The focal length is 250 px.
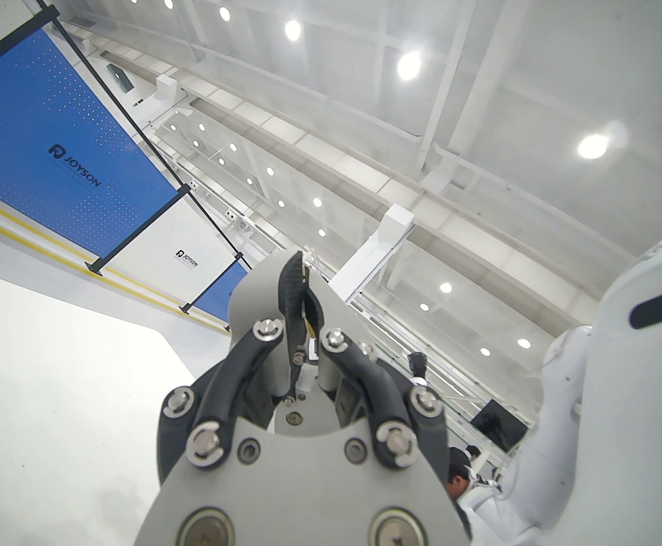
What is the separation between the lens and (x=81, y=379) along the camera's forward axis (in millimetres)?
327

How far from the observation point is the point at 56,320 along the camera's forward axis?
0.372 metres

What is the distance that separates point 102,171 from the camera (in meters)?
1.672

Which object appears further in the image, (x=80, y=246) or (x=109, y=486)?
(x=80, y=246)

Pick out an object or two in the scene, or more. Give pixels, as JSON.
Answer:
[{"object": "thin brass-coloured key", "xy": [312, 331]}]

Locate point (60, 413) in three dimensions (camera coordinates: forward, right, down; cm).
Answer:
(25.7, -33.1, 17.3)

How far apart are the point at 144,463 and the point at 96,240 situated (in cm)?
243.2

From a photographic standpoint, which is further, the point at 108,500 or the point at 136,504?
the point at 136,504

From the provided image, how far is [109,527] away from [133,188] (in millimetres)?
2442

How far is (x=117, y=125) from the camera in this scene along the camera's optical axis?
1.586 m

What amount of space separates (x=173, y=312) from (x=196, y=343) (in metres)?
0.520

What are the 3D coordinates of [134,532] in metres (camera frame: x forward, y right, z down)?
(0.221, -0.207, 0.277)

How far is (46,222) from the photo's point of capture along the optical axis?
5.048 feet

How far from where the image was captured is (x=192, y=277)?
10.353ft

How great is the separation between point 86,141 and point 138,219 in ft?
2.510

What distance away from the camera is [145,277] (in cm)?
256.1

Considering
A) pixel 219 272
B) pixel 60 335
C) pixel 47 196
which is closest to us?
pixel 60 335

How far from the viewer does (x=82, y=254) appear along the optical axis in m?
1.889
